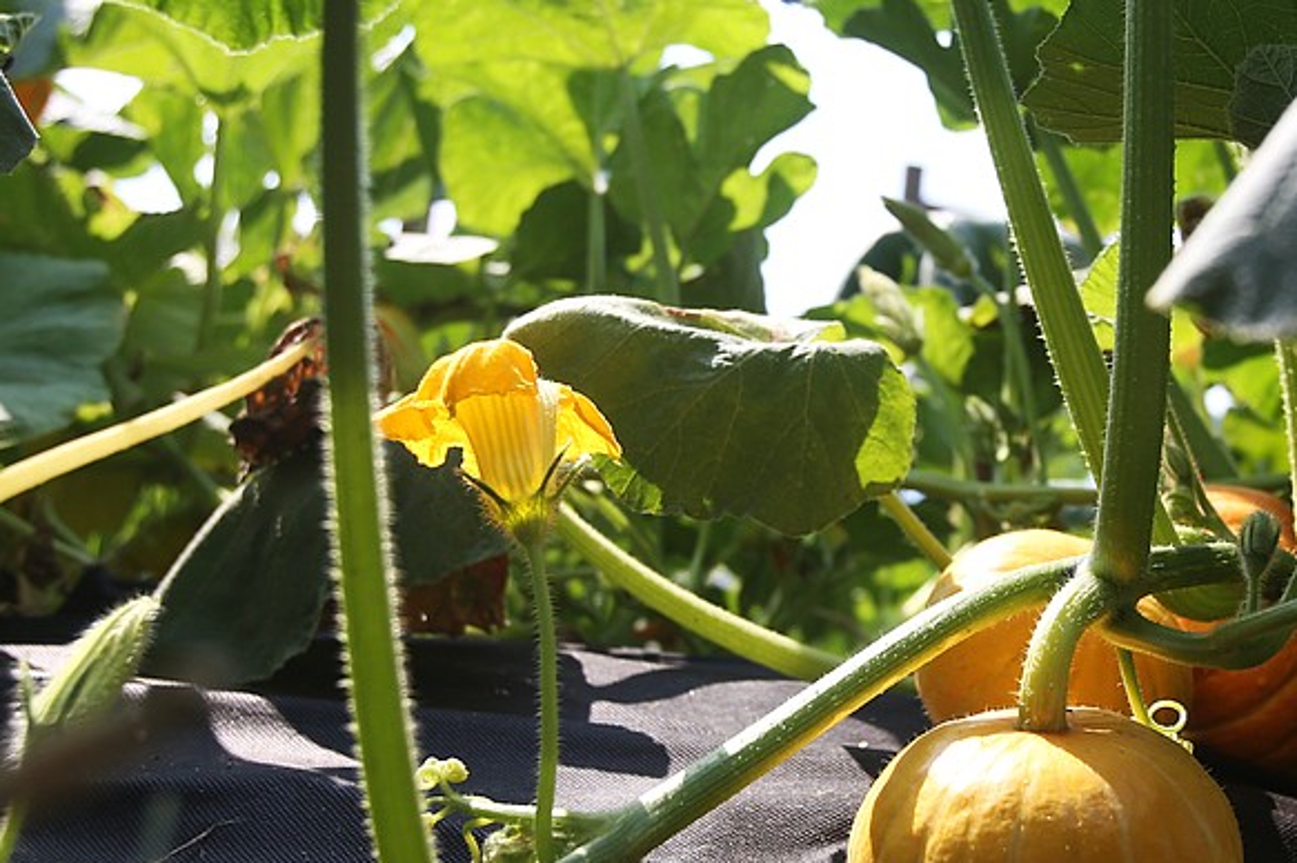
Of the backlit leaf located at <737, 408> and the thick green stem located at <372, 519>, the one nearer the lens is the thick green stem.
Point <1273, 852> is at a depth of 41.4 in.
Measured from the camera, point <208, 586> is 46.6 in away.
